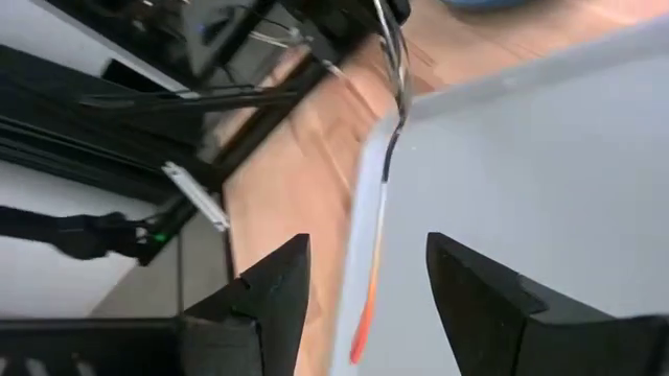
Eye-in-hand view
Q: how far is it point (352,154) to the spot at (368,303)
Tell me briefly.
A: That's roughly 19.9 cm.
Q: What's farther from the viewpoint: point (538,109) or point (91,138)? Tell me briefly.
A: Point (91,138) is the more distant one.
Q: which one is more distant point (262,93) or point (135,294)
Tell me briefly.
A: Point (135,294).
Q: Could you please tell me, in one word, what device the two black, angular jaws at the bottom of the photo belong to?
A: Gripper
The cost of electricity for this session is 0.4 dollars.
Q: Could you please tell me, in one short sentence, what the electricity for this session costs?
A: The electricity for this session costs 0.4 dollars.
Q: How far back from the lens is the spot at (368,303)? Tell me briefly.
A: The depth is 35.2 cm.
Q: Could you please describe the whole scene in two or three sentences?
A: Two black gripper jaws reach in from the bottom of the photo, with a thin object ending in an orange-red tip between them. Behind them are a pale grey flat surface and a light wood-coloured surface, with part of something blue at the top edge. Black bars and cables fill much of the left side.
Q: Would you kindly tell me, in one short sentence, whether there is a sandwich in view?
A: No, there is no sandwich in view.
